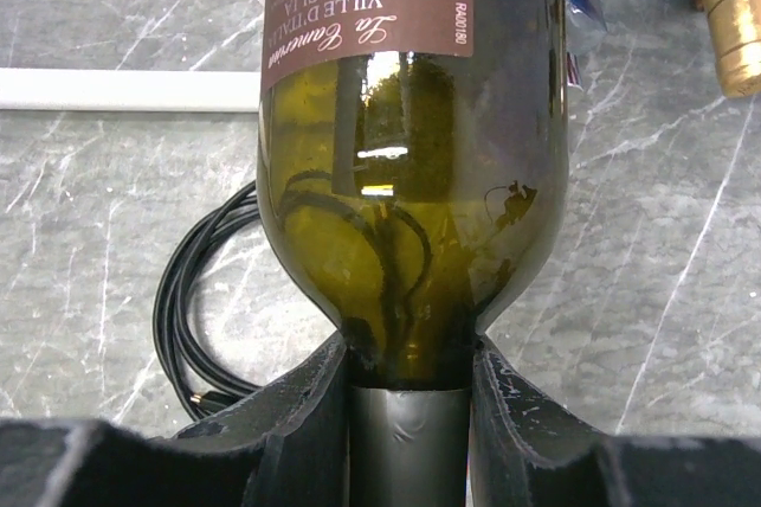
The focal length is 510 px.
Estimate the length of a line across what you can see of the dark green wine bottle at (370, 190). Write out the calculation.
True size ≈ 6.8 cm
Edge pixels: (258, 190), (565, 190)
Size in pixels = 565 − 258 = 307 px
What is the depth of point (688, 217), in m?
0.36
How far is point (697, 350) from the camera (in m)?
0.34
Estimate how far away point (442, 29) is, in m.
0.09
